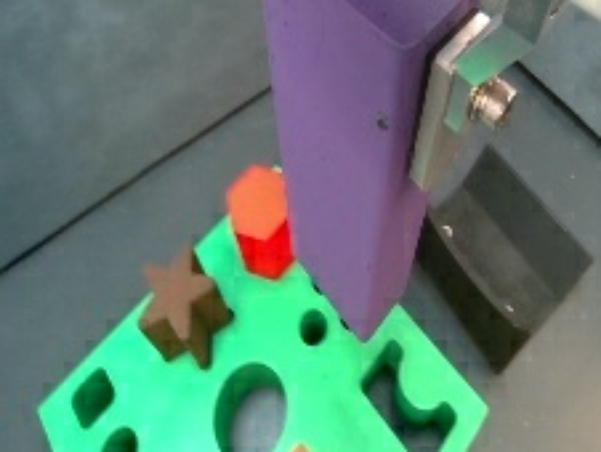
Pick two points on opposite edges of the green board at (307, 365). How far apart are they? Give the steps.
Actual span ≈ 27.5 cm
Edge pixels: (81, 365), (450, 365)
Span in pixels = 450 - 81 = 369 px
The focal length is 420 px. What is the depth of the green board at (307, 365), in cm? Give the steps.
Distance from the camera = focal length · actual span / span in pixels = 420 · 27.5 / 369 = 31.3 cm
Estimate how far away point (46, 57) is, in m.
0.398
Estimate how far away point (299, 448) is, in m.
0.235
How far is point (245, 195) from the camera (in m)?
0.312
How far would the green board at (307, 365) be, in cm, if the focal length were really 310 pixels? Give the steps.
Distance from the camera = focal length · actual span / span in pixels = 310 · 27.5 / 369 = 23.1 cm
